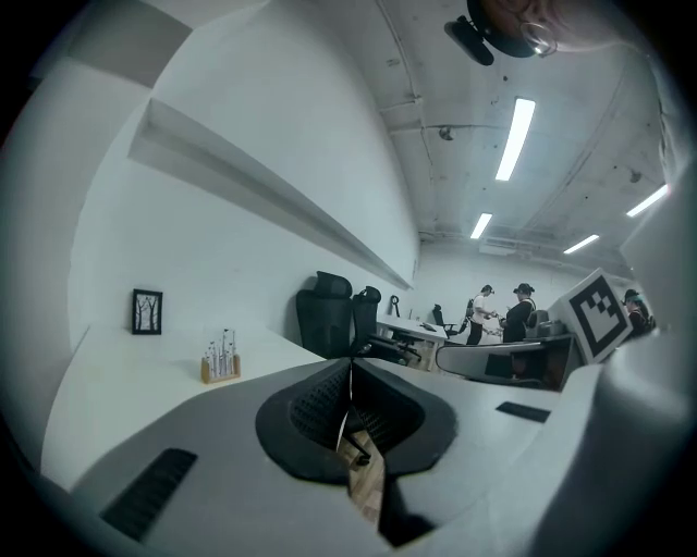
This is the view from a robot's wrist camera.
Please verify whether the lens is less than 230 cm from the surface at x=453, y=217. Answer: No.
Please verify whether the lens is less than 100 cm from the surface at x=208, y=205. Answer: Yes.
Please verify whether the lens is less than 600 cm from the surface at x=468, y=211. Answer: Yes.
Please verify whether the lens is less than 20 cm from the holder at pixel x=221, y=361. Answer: No.
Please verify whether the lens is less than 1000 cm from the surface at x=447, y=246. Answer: Yes.
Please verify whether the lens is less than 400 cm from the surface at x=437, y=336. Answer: Yes.
